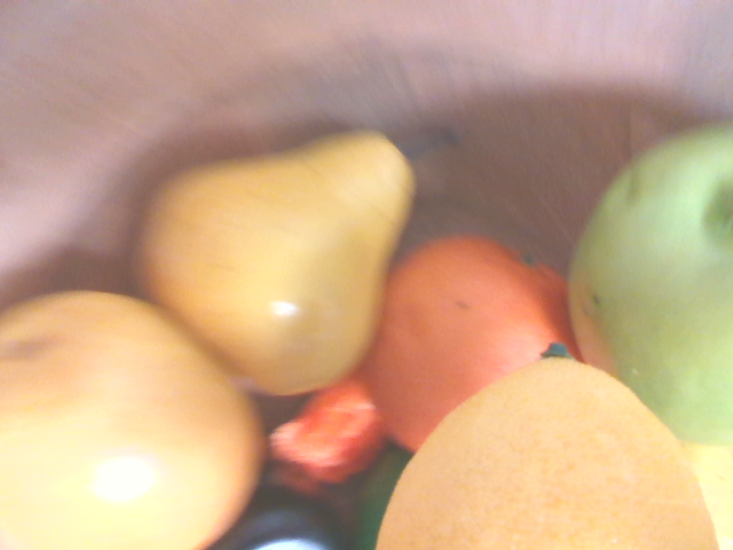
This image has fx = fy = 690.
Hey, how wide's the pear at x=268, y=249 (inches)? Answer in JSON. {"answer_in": 3.0}
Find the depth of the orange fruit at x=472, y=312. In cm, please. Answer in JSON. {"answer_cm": 21.3}
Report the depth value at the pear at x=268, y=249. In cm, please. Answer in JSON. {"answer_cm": 19.5}
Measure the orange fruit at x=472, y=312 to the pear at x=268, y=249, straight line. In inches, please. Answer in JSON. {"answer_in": 2.6}
